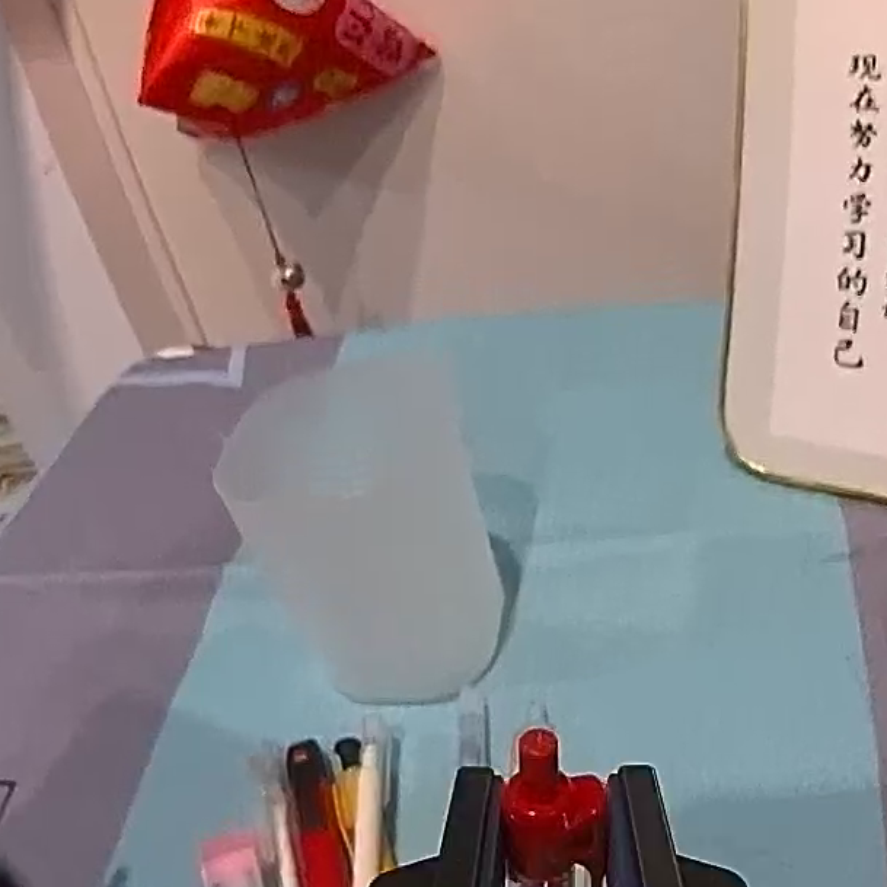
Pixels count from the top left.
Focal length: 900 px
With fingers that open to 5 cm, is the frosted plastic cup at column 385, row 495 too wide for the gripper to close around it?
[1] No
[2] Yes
2
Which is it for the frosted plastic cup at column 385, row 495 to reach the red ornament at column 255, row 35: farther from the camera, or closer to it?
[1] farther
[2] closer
1
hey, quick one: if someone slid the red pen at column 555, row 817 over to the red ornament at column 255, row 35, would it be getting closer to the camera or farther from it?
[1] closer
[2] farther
2
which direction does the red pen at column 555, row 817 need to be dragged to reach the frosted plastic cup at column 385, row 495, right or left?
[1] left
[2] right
1
